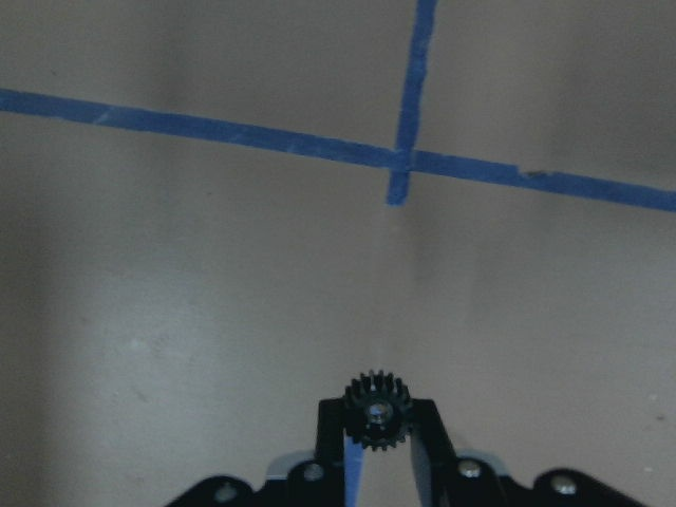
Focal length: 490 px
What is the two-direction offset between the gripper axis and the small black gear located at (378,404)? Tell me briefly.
0.0 centimetres to the right and 1.2 centimetres up should do it.

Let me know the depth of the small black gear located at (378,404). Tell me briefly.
The depth is 15.1 centimetres.

